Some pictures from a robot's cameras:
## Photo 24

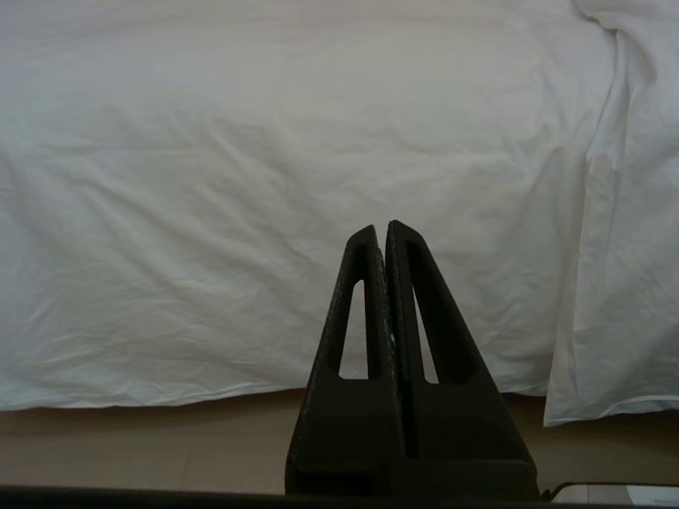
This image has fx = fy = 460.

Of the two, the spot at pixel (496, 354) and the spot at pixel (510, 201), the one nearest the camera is the spot at pixel (510, 201).
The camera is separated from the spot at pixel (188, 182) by 533 mm.
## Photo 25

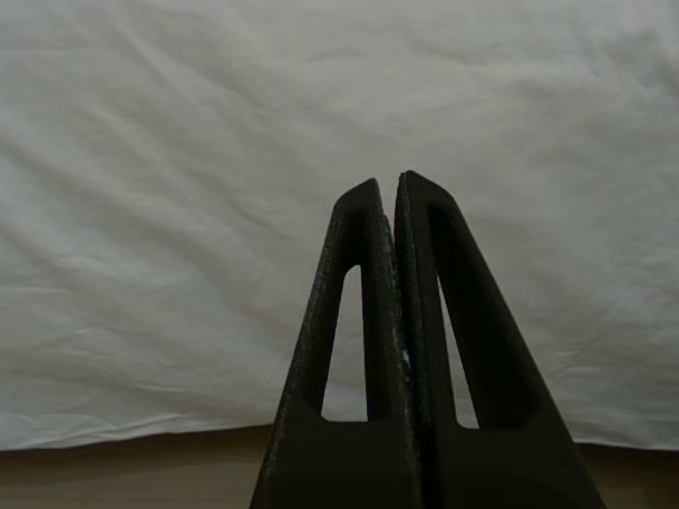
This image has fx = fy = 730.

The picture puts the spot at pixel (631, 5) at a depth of 507 mm.
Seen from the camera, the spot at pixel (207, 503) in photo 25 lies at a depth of 815 mm.
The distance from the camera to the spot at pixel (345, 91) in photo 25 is 515 mm.
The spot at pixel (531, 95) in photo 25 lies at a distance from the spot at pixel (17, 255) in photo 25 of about 402 mm.
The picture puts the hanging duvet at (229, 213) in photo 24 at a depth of 541 mm.
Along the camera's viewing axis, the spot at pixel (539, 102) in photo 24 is 516 mm out.
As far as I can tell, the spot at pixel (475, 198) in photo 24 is 525 mm from the camera.
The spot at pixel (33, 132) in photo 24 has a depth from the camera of 525 mm.
